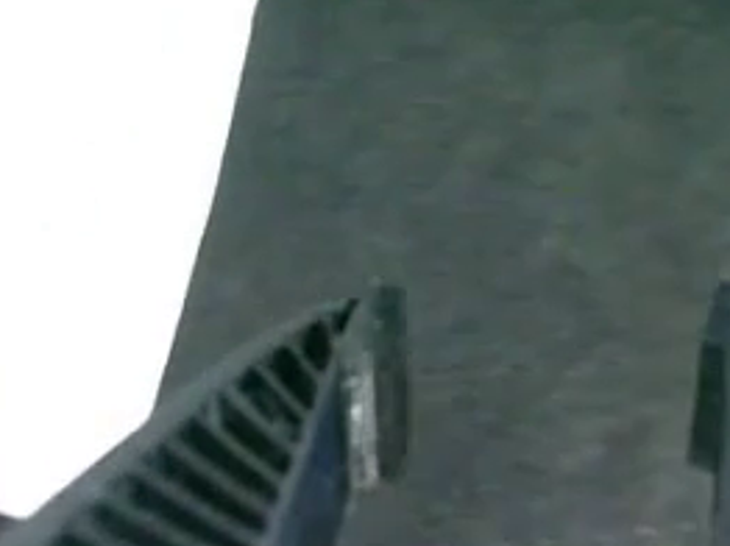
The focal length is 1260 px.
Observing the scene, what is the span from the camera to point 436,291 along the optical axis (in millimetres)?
247

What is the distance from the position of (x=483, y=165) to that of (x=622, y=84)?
31 millimetres

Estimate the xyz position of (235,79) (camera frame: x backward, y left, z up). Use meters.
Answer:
(-0.245, 0.025, 0.038)

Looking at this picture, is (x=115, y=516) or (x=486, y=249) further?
(x=486, y=249)

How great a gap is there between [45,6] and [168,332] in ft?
0.222

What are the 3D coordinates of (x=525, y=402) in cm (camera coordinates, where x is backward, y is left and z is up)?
(-24.8, -3.1, -2.5)

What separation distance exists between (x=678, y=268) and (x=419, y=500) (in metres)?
0.067

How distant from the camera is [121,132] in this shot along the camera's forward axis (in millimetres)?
247

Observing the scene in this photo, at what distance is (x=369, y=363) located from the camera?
0.421 feet

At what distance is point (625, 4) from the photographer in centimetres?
23.8

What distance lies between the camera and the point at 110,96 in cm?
24.6

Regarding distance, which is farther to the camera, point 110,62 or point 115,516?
point 110,62

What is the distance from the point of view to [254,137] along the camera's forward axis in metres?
0.246

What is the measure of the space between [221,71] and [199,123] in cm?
1.1

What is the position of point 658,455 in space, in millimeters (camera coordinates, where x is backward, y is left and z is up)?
(-247, -57, -35)

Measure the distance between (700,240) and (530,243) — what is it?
0.108 feet

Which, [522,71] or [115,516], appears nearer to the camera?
[115,516]

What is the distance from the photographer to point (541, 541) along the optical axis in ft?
0.823

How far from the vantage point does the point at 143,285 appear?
0.251m

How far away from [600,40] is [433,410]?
0.079 meters

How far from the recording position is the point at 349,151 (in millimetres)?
245
